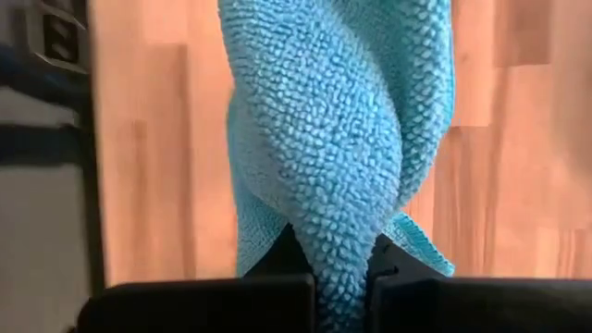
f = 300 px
Euclidean distance the spot at pixel column 140, row 29 to the blue towel at column 338, row 261: 30.5 centimetres
nearer item, the spot at pixel column 563, row 64 vs the blue towel at column 338, row 261: the blue towel at column 338, row 261
viewer distance to the spot at pixel column 140, row 29: 27.9 centimetres
